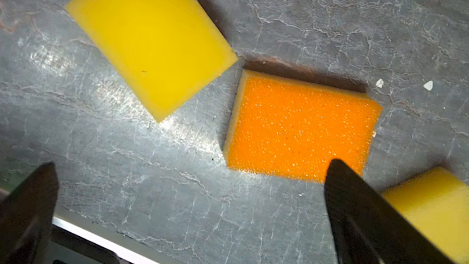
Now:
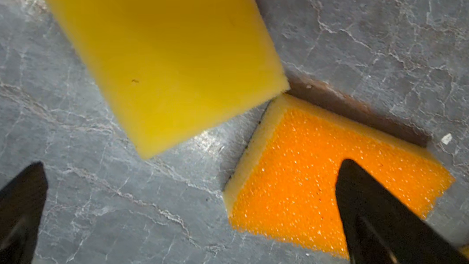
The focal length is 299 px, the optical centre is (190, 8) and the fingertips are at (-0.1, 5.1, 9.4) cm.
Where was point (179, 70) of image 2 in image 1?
[168, 60]
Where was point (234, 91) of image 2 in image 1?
[204, 67]
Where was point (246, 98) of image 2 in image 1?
[214, 72]
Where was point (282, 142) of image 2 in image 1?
[248, 100]
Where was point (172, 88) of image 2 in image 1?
[167, 72]
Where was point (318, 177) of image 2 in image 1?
[281, 122]
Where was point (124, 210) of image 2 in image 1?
[156, 176]
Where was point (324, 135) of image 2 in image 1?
[275, 90]
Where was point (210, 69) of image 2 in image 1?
[186, 56]
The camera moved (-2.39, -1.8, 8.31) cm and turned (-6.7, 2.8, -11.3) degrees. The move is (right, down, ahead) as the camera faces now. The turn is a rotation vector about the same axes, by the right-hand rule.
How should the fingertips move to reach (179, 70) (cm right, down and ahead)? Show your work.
Same point in image 1: (168, 60)
Lens distortion: small
Without the rotation = (168, 60) rotated by (6.7, -2.8, 11.3) degrees = (147, 18)
Shift in y = 18 - 70 = -52 px
Pixels from centre = 18 - 8 = 10 px
Depth = (focal length * move down - pixels from centre * move ahead) / shift = (299 * (-1.8) - 10 * 8.31) / (-52) = (-538.2 - 83.1) / (-52) = -621.3 / (-52) = 11.9 cm
Right of the camera ~ -0.5 cm
Down from the camera ~ 2.3 cm
Offset = (right, down, depth) - fingertips = (-0.5, 2.3, 11.9) - (-0.1, 5.1, 9.4) = (-0.4, -2.8, 2.5) cm
Would closing now pinch that exact spot? no
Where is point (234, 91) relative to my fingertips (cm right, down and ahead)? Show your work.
Same point in image 1: (204, 67)
Lens distortion: small
Without the rotation = (204, 67) rotated by (6.7, -2.8, 11.3) degrees = (181, 32)
Shift in y = 32 - 91 = -59 px
Pixels from centre = 32 - 8 = 24 px
Depth = (focal length * move down - pixels from centre * move ahead) / shift = (299 * (-1.8) - 24 * 8.31) / (-59) = (-538.2 - 199.44) / (-59) = -737.64 / (-59) = 12.5 cm
Right of the camera ~ 1.8 cm
Down from the camera ~ 3.3 cm
Offset = (right, down, depth) - fingertips = (1.8, 3.3, 12.5) - (-0.1, 5.1, 9.4) = (1.9, -1.8, 3.1) cm
Would closing now pinch that exact spot? no
